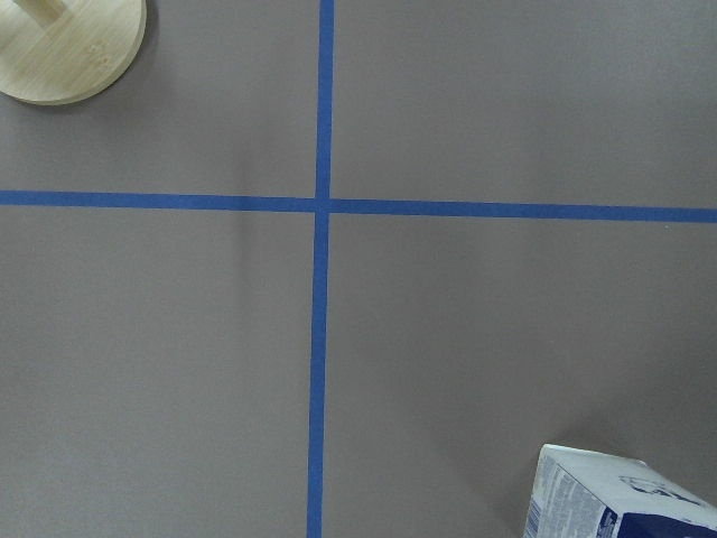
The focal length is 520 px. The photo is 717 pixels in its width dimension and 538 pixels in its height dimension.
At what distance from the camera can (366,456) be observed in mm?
361

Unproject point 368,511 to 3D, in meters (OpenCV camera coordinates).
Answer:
(0.006, 0.165, 0.359)

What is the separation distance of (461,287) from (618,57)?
201 millimetres

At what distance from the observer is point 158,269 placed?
363 millimetres

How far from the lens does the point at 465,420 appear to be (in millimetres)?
363

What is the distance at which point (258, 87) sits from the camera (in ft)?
1.21

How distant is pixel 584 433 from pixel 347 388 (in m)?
0.17

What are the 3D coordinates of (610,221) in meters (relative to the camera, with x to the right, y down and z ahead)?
(0.178, -0.036, 0.369)

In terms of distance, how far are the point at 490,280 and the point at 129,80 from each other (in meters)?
0.29

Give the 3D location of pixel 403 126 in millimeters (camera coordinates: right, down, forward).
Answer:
(32, -103, 369)

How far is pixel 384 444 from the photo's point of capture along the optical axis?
0.36m

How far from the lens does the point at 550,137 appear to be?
37.0 cm

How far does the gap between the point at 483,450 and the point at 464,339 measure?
7.8 cm

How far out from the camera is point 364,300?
0.36 m

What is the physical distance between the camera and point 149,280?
0.36 m

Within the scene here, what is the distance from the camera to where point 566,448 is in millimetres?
361

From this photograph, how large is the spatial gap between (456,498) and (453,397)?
69 mm

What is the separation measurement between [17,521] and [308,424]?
0.21 meters
